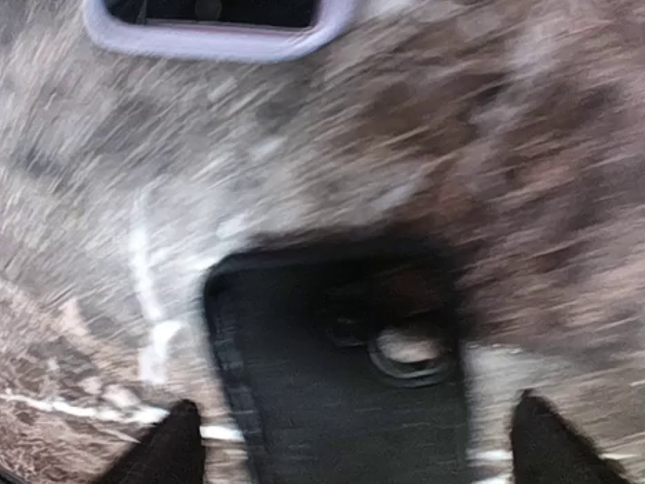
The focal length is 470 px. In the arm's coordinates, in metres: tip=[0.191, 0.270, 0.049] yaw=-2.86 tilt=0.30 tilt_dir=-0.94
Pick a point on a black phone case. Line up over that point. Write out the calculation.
Black phone case: at (353, 435)
Where the gripper would land: (374, 345)
Gap right in the image ≈ -0.007 m
Gap up in the image ≈ -0.034 m
Image right, in the arm's axes = (cos(yaw), sin(yaw)) = (cos(-2.86), sin(-2.86)) = (-0.961, -0.278)
Image up, in the arm's axes = (-sin(yaw), cos(yaw)) = (0.278, -0.961)
Move = gap right × image right + gap up × image up = -0.007 × (-0.961, -0.278) + (-0.034) × (0.278, -0.961) = (-0.003, 0.035) m
Target = tip + move = (0.191, 0.270) + (-0.003, 0.035) = (0.188, 0.305) m
Distance to move = √((-0.003)² + 0.035²) = 0.035 m
Lined up to begin with (within 0.02 m)? 0.035 ≥ 0.02, so no
